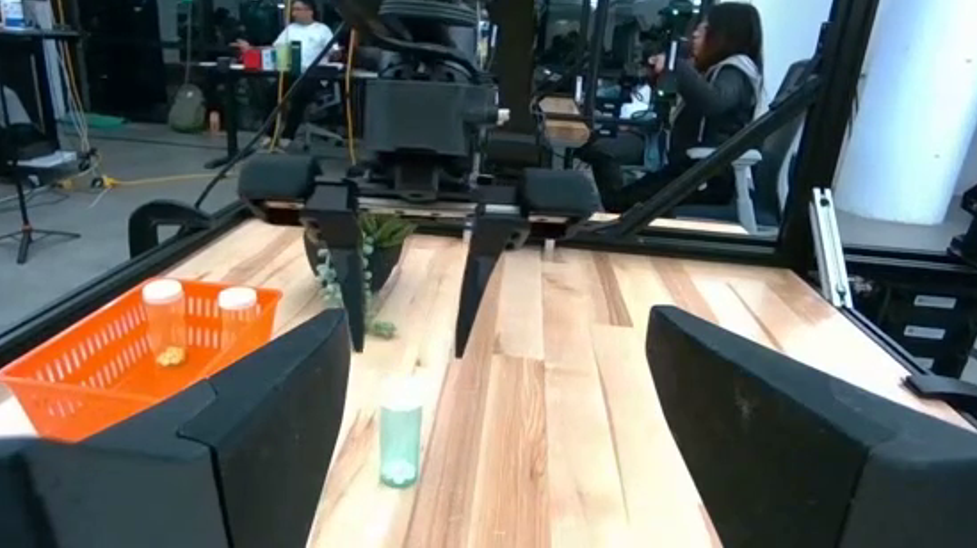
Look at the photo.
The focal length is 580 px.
[INFO] sideways move to the orange basket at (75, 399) (inches): left by 8.9
[INFO] forward reach from the gripper tips to the pale pill bottle at (161, 296) (inches): 11.1
[INFO] side offset from the gripper to the white cap at (237, 298) (inches): left by 6.6
